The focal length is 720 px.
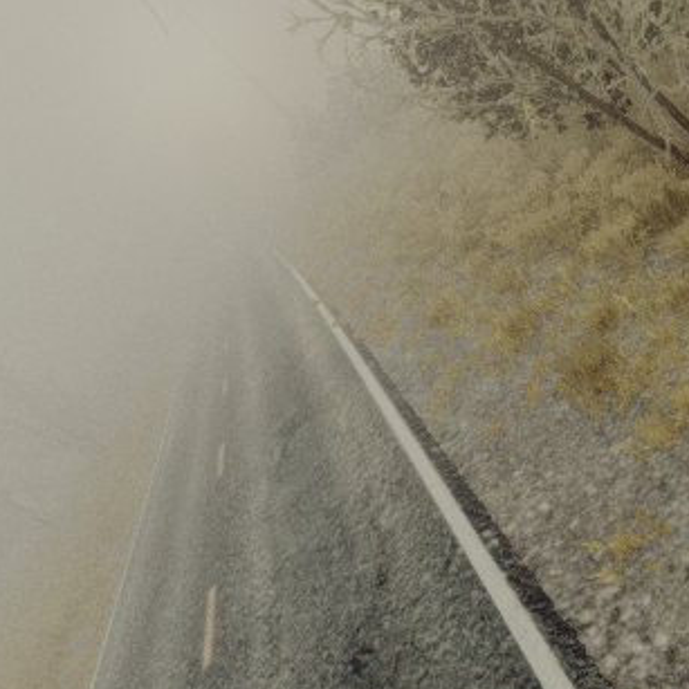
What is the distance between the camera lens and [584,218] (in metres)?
9.26

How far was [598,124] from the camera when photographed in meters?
9.05

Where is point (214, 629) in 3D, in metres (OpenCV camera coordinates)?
(-1.70, 3.70, 8.99)

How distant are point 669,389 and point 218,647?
5.96 meters

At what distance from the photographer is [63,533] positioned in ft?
93.1

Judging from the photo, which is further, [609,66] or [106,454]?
[106,454]

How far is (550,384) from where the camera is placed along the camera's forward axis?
7.23m

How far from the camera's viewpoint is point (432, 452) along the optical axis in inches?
314

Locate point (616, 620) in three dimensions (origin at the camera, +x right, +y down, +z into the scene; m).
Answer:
(1.73, 1.79, 4.60)

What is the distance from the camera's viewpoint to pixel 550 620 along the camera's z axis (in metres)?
4.92

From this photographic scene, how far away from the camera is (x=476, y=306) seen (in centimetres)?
1018

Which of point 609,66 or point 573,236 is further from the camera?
point 573,236

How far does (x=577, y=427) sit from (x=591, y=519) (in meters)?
1.12

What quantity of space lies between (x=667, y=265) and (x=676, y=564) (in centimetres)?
342

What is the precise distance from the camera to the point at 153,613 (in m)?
11.6

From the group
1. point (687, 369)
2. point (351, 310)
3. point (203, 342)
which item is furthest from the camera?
point (203, 342)

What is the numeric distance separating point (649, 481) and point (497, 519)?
146cm

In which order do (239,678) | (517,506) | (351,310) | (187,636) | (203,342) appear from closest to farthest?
(517,506)
(239,678)
(187,636)
(351,310)
(203,342)

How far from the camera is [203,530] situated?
40.8 feet

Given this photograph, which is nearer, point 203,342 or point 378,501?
point 378,501
